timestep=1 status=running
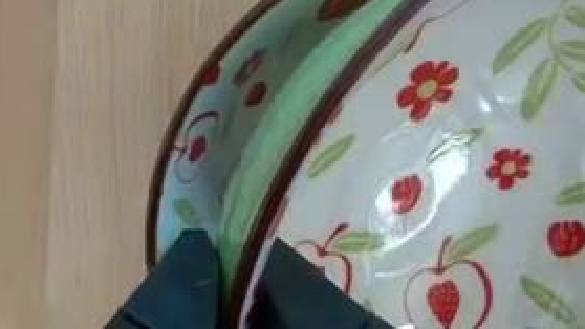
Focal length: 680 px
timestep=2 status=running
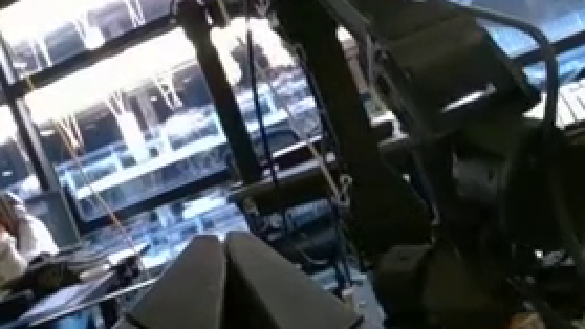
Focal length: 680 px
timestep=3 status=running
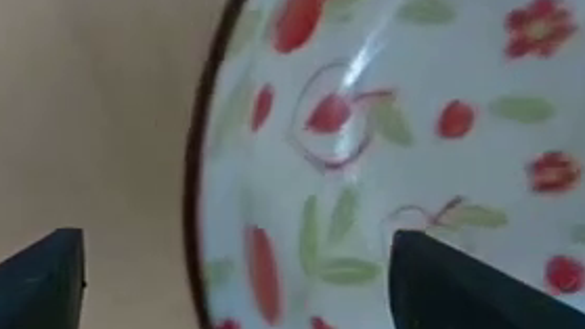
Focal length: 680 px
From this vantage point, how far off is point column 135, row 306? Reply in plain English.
The estimated depth of point column 135, row 306 from the camera is 14.3 cm.

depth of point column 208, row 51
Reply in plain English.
Point column 208, row 51 is at a depth of 13.7 cm.

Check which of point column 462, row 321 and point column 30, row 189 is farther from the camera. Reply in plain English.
Between point column 462, row 321 and point column 30, row 189, the more distant from the lens is point column 30, row 189.

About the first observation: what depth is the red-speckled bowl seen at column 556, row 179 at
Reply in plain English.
The red-speckled bowl seen at column 556, row 179 sits 15.8 cm from the camera.

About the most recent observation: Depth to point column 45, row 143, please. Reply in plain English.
The distance from the camera to point column 45, row 143 is 12.9 cm.

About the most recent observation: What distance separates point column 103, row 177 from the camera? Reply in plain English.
The depth of point column 103, row 177 is 13.5 cm.

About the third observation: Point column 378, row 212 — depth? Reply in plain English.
From where the picture was taken, point column 378, row 212 is about 14.1 cm away.

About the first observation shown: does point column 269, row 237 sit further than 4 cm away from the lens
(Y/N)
Y.

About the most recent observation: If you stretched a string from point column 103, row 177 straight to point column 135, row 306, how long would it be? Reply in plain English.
Point column 135, row 306 lies at a distance from point column 103, row 177 of about 3.0 cm.

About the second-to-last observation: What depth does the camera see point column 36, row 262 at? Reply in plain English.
From where the picture was taken, point column 36, row 262 is about 252.6 cm away.

